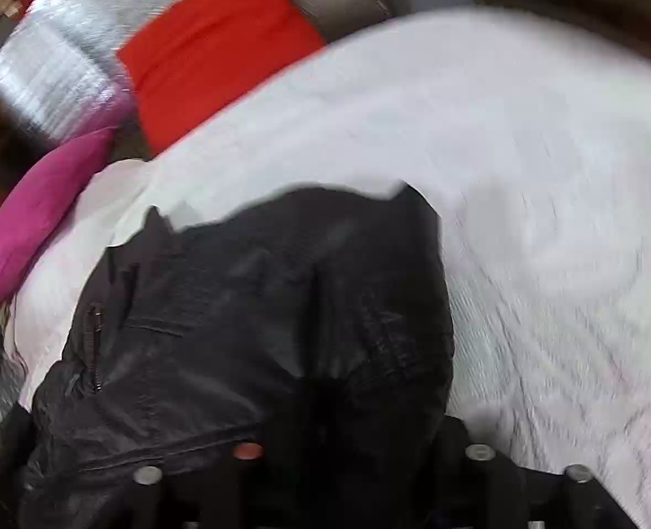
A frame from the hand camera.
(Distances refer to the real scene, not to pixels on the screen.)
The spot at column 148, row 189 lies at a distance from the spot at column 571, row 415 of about 19.6 inches.
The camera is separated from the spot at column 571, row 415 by 3.3 inches.
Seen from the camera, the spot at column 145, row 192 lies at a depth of 16.8 inches.
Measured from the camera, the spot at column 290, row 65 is 18.8 inches away.
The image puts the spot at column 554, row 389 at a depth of 3.6 inches.
